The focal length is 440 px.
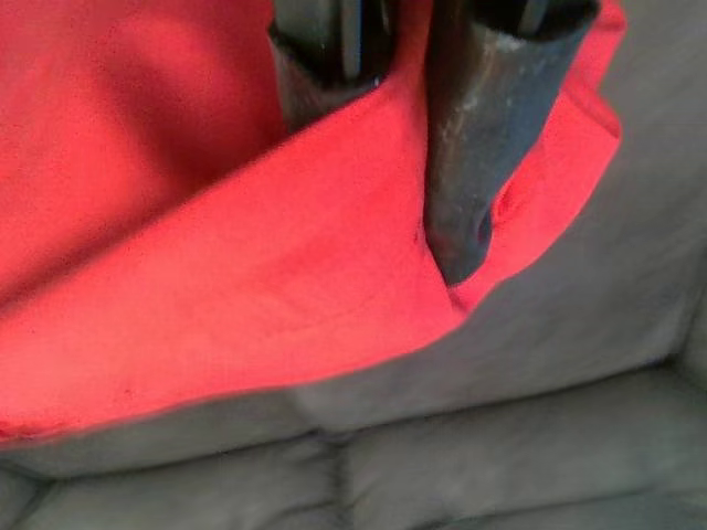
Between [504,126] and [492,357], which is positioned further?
[492,357]

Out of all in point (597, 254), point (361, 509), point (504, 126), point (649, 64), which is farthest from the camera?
point (361, 509)

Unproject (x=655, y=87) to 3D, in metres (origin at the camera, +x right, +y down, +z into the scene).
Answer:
(0.215, -0.132, 0.309)

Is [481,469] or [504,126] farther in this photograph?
[481,469]

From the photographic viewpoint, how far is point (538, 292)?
1.379ft

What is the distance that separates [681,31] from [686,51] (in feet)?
0.049

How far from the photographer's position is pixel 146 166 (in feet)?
0.230

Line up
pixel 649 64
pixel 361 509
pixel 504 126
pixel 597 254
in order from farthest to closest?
pixel 361 509 > pixel 597 254 > pixel 649 64 > pixel 504 126

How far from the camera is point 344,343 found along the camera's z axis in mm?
78

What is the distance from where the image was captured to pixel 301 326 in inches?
2.84

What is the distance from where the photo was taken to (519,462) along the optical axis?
0.523 meters

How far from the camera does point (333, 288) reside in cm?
6.6

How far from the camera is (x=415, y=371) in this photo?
50.7 cm

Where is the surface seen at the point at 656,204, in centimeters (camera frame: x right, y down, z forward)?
(25.5, -5.7, 36.6)

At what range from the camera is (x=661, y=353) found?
520 mm

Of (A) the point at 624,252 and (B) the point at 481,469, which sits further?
(B) the point at 481,469

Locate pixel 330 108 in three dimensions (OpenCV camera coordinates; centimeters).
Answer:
(-0.3, -2.0, 5.4)

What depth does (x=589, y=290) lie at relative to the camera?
0.426 metres

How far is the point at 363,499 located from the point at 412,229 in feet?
1.991

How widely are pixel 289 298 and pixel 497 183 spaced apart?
1.35 inches

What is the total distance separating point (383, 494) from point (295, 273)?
0.592 meters

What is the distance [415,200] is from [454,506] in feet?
1.885

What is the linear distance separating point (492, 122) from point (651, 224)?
407 mm
